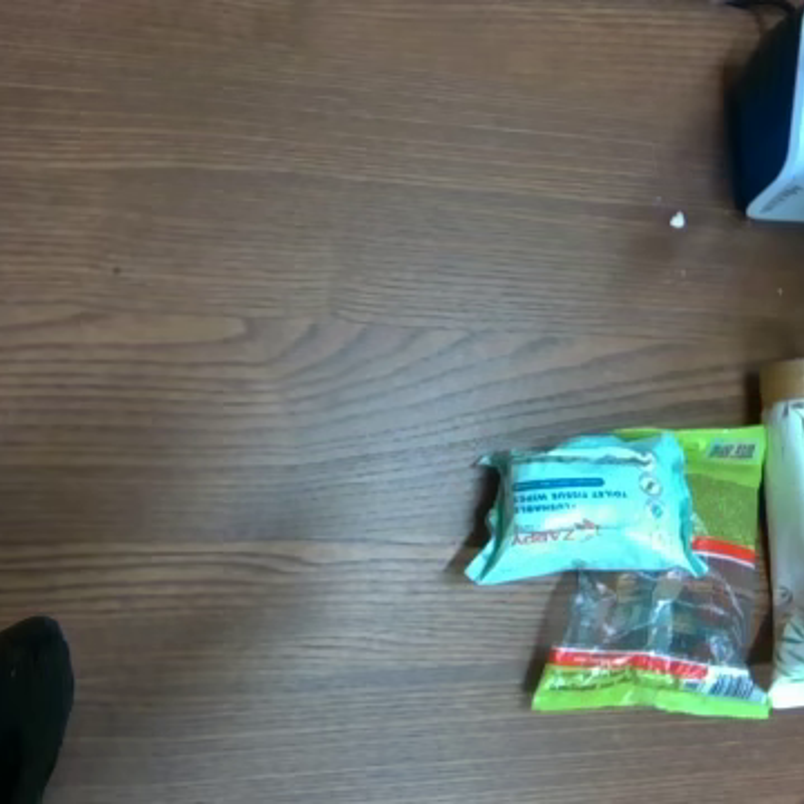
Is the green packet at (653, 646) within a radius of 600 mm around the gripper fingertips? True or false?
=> True.
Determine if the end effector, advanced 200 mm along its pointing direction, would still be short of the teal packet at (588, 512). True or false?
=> True.
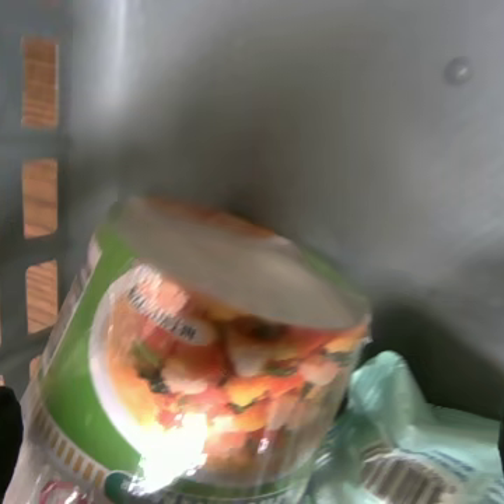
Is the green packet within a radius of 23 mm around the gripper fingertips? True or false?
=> False.
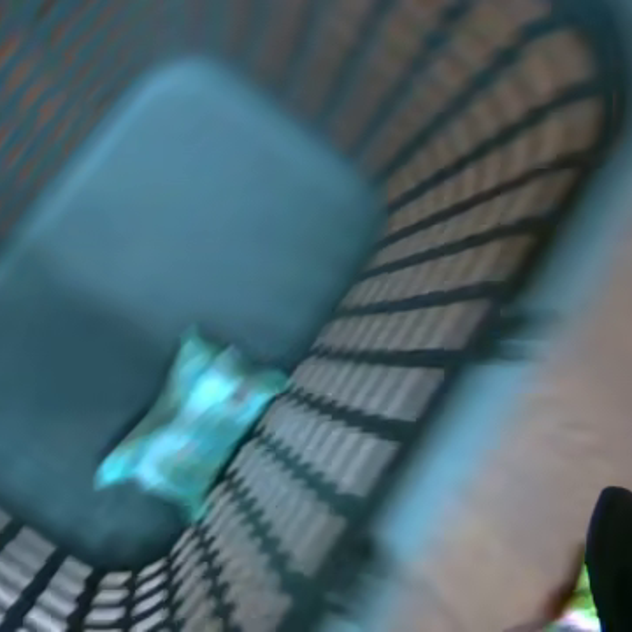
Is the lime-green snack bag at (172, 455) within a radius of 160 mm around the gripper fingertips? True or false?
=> False.
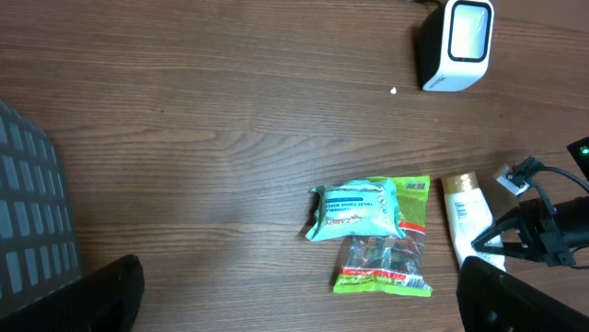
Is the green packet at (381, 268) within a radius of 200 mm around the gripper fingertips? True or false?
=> False.
